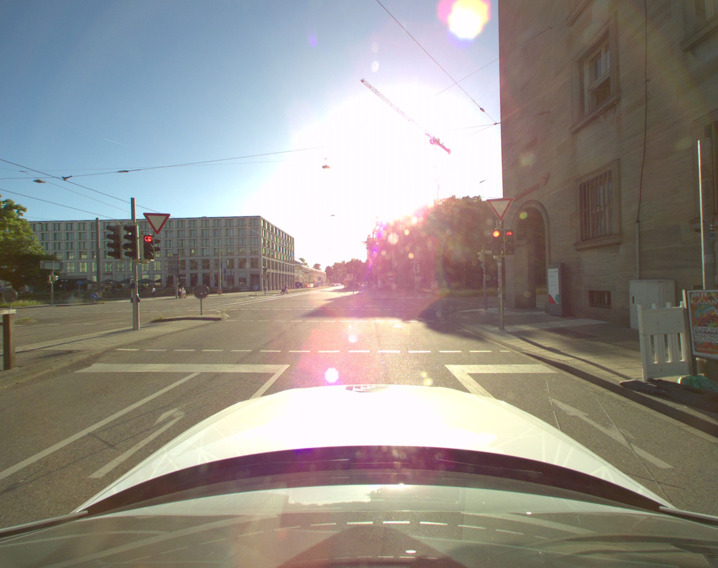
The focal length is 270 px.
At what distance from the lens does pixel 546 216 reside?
10973 mm

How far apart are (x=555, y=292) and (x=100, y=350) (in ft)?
45.9

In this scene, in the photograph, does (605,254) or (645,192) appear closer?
(645,192)

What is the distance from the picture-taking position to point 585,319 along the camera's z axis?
350 inches

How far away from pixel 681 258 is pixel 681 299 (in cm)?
425

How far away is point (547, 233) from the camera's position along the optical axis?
35.9 feet

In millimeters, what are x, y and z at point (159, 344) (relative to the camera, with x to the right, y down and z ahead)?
(-5474, 1622, 7188)

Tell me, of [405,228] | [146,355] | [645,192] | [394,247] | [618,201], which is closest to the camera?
[146,355]

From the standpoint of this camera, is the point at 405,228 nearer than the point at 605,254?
No

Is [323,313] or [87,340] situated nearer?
[87,340]

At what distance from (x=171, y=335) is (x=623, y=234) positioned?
44.9 ft

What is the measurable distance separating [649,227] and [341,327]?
9247mm

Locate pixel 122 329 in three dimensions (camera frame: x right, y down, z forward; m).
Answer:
(-8.61, 1.64, 9.57)

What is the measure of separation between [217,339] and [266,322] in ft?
11.2

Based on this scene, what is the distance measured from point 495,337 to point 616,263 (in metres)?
4.37

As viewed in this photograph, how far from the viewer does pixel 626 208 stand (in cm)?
764

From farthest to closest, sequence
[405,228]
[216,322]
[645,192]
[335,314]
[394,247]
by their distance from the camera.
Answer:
[394,247]
[405,228]
[335,314]
[216,322]
[645,192]

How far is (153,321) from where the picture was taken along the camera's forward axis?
11534 mm

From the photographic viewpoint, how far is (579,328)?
7.72m

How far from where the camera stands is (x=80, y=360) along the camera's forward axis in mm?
5618

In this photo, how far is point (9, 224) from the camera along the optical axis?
126 ft

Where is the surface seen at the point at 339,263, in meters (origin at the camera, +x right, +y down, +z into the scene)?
(-7.17, -5.44, 79.30)

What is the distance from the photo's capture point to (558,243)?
409 inches
